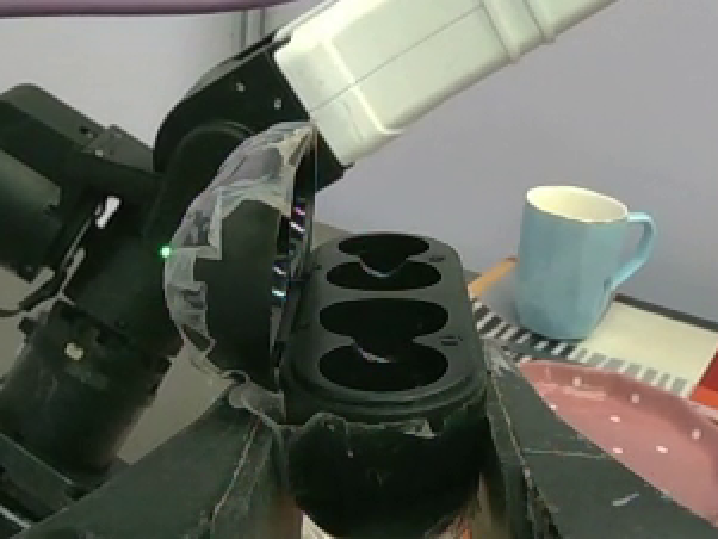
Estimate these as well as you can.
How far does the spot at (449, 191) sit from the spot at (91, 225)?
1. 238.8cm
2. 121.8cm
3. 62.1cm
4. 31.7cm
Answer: 3
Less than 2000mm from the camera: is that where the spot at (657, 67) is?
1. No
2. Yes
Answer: 2
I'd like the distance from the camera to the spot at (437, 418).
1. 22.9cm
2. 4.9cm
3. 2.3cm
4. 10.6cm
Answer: 4
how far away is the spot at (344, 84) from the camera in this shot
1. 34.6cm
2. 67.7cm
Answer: 1
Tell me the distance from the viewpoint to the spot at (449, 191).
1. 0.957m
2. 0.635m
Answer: 1
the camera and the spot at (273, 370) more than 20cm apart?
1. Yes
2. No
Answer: 2
